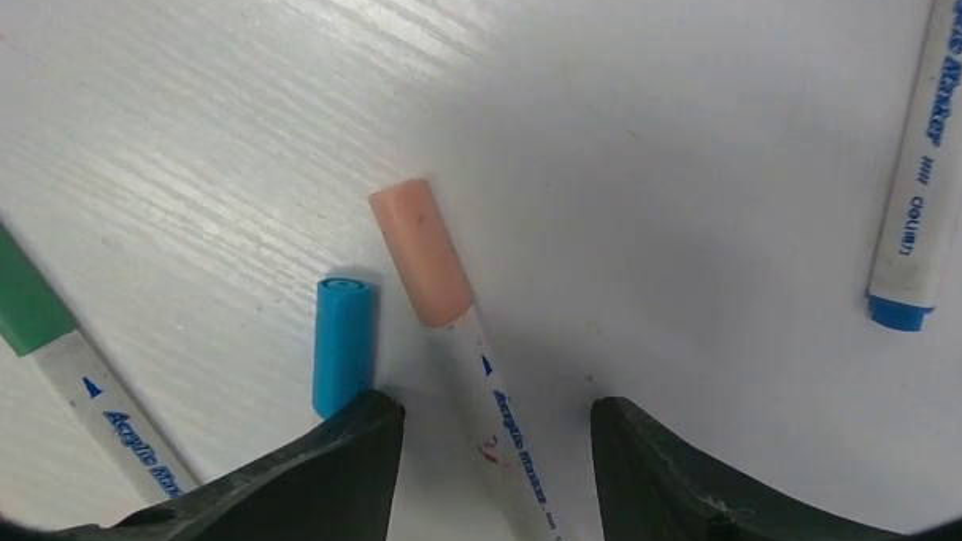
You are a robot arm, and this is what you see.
> Which side of the green cap seen at (37, 316) would you tap to send it toward the middle of the picture, left or right?
left
> Which edge should a side-to-side scan start from, right or left, if the blue cap seen at (346, 302) is meant to come ahead of the green cap seen at (37, 316)?
right
